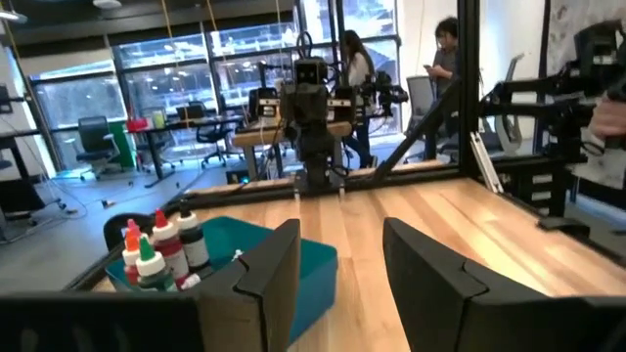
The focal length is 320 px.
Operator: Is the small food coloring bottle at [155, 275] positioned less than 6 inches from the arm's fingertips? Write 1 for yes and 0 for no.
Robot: 0
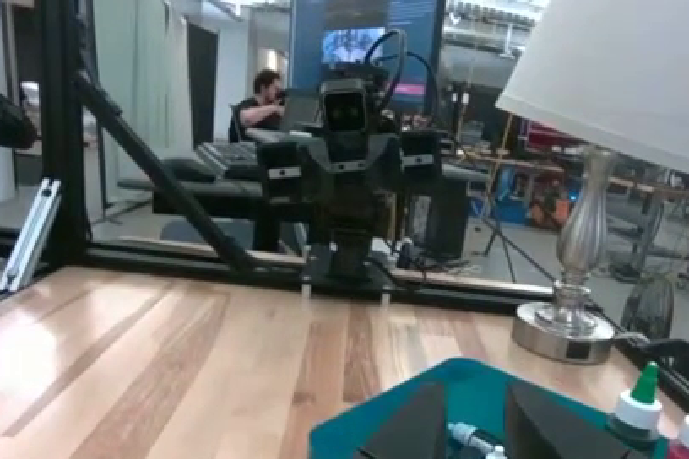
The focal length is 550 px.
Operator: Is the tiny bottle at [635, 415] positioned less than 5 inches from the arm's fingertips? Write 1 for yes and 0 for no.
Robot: 0
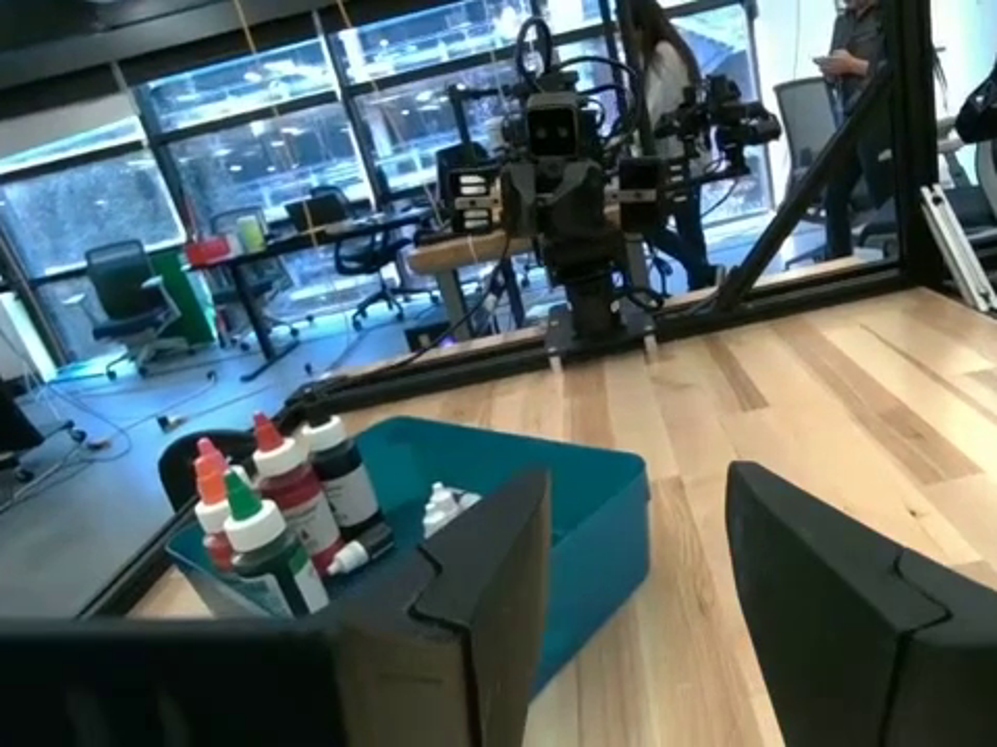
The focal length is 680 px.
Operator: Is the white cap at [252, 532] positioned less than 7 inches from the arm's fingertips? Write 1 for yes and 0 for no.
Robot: 0
